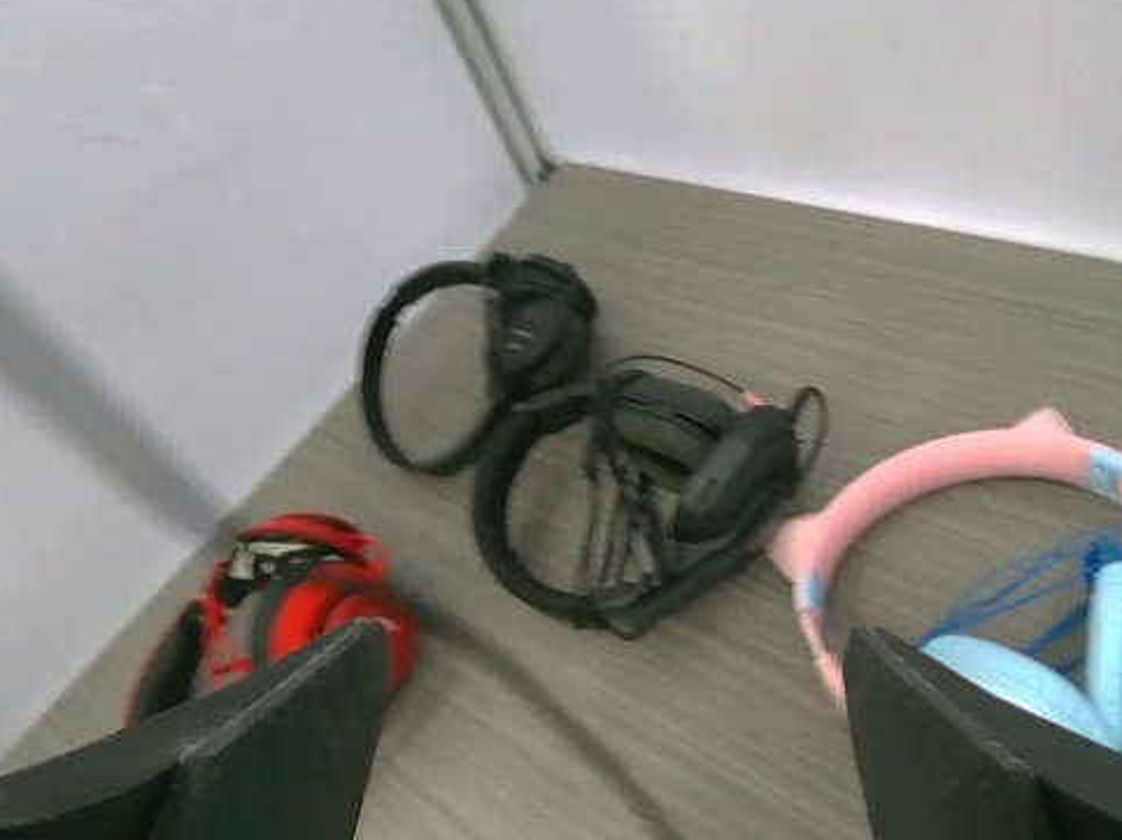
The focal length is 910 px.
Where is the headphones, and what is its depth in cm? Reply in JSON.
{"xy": [543, 308], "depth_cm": 58.8}
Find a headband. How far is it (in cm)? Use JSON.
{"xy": [1039, 447], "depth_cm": 45.1}
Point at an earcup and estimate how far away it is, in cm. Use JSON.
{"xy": [1004, 671], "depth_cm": 34.4}
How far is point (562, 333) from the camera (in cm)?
57.6
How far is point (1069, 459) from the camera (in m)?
0.44
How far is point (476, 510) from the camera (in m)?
0.53
